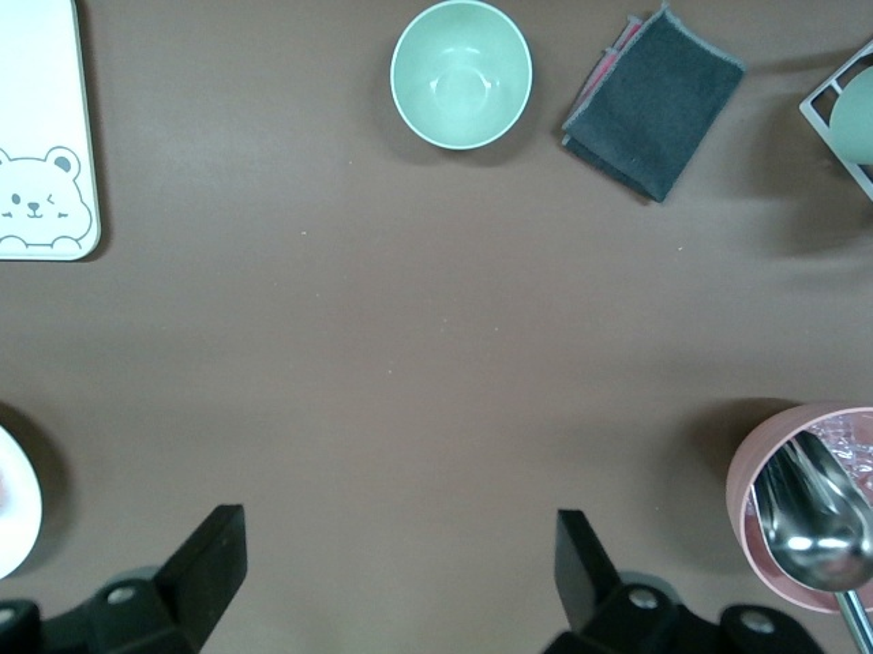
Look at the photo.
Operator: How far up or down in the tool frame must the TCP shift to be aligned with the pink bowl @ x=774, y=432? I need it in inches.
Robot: 2.7 in down.
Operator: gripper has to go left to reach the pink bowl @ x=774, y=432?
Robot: No.
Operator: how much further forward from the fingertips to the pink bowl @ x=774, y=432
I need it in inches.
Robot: 11.8 in.
